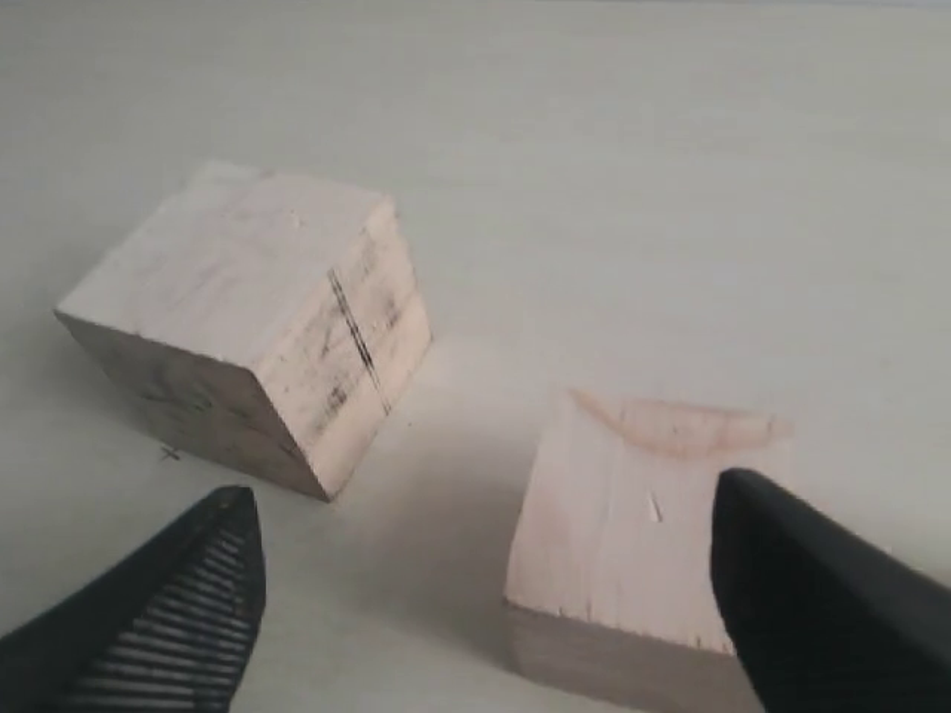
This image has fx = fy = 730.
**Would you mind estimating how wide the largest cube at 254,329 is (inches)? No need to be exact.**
5 in

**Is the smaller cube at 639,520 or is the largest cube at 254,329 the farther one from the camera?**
the largest cube

